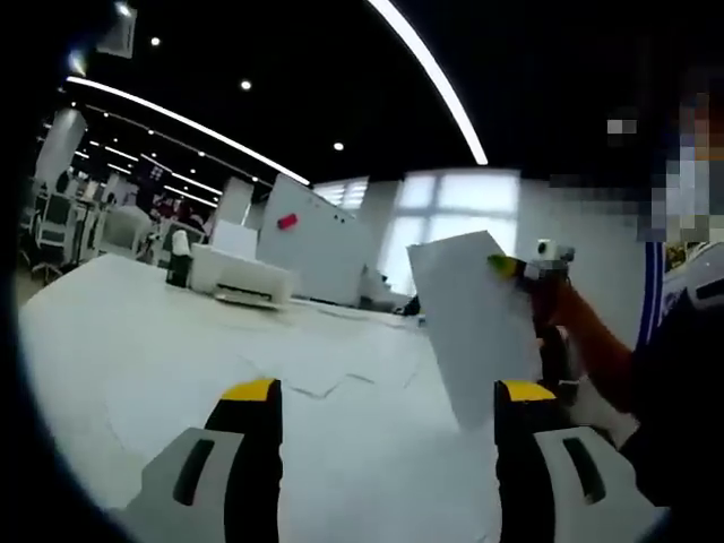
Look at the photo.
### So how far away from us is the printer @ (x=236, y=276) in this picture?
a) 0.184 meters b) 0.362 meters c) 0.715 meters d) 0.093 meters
c) 0.715 meters

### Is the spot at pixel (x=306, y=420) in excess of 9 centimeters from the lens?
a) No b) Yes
b) Yes

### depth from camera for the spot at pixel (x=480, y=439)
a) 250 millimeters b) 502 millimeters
a) 250 millimeters

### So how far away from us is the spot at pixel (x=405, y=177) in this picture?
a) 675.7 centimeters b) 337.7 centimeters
b) 337.7 centimeters

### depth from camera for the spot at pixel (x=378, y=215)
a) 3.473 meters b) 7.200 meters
a) 3.473 meters

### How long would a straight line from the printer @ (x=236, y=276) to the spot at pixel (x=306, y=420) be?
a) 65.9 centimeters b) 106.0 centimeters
a) 65.9 centimeters

